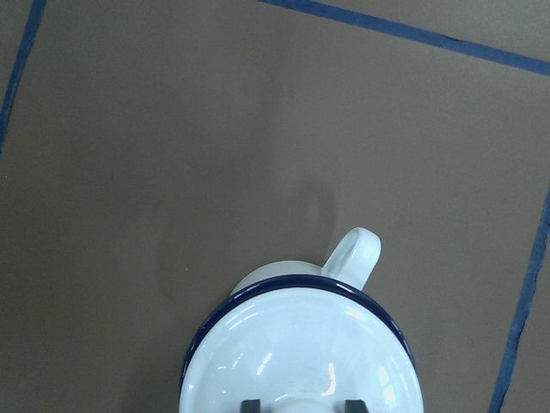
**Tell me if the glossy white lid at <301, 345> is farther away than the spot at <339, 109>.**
No

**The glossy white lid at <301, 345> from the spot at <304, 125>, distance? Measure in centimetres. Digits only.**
17

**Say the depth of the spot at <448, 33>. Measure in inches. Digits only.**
11

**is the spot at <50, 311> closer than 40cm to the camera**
Yes

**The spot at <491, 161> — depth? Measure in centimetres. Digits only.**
29

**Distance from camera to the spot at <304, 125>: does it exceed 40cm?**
No

